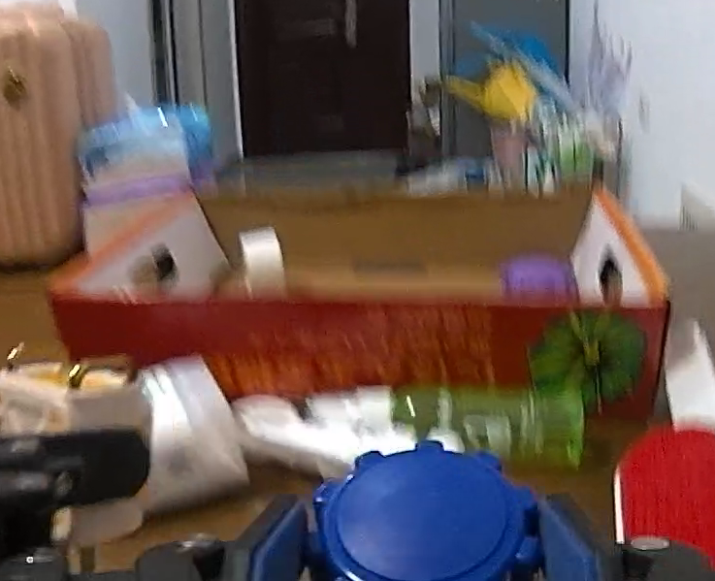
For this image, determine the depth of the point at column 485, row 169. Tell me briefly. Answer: Estimated at 2.98 metres.
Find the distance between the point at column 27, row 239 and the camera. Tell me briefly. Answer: Its depth is about 0.63 metres.
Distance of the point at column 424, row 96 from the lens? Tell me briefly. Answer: Looks like 4.23 metres.
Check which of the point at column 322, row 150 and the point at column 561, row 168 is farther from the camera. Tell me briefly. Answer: That would be the point at column 322, row 150.
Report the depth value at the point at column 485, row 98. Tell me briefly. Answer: Maybe 2.74 metres.
